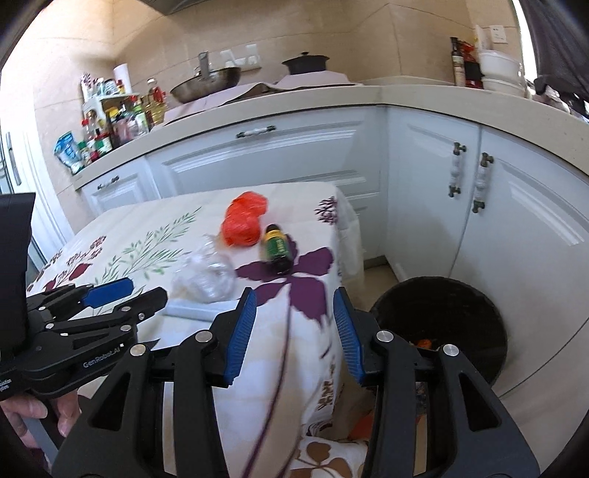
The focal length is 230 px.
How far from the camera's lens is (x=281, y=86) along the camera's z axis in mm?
587

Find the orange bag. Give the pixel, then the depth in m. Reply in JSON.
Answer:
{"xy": [244, 220], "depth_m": 0.245}

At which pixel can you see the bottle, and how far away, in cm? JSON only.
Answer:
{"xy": [278, 248], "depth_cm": 21.5}

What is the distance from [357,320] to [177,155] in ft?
2.40

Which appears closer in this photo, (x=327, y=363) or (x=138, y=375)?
(x=138, y=375)

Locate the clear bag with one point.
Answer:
(204, 276)

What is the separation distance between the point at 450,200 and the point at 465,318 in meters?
0.26

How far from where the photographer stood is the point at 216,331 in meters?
0.08

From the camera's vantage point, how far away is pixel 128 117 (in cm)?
62.6

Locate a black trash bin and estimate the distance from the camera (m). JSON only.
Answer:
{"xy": [441, 324], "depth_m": 0.394}

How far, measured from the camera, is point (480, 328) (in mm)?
304

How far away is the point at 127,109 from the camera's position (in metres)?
0.72

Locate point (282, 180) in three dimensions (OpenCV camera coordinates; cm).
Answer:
(-4.2, -18.1, 71.2)

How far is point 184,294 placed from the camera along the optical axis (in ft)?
0.69

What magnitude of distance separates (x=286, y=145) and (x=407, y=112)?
36.9cm

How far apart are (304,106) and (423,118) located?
328 millimetres

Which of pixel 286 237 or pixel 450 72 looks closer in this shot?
pixel 286 237

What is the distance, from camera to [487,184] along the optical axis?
29.0 centimetres

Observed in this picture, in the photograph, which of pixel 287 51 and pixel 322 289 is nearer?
pixel 322 289

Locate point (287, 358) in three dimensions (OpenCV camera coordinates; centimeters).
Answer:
(-0.6, 8.5, 14.3)

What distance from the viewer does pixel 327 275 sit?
21.1 centimetres
